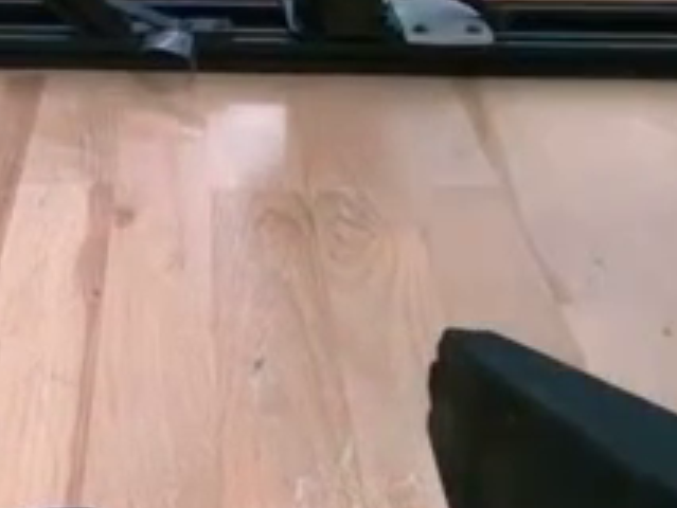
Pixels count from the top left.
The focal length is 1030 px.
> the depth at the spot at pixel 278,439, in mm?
About 367 millimetres.
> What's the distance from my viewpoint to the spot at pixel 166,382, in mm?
The camera is 382 millimetres from the spot at pixel 166,382.
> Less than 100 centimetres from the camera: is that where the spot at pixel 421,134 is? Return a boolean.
True
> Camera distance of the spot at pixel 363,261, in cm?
Roughly 45.8 centimetres from the viewpoint.
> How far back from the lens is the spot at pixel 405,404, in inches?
Estimated at 15.4 inches.
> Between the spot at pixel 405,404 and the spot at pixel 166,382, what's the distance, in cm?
Somewhere around 8.6 centimetres.
